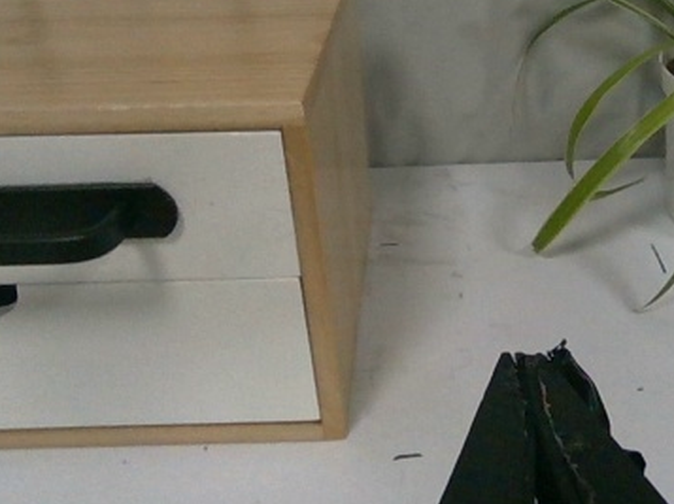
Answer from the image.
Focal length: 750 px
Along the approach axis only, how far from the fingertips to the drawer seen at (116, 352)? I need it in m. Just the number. 0.219
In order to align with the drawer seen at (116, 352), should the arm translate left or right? left
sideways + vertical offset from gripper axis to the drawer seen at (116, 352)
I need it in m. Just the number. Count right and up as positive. [-0.172, -0.192]
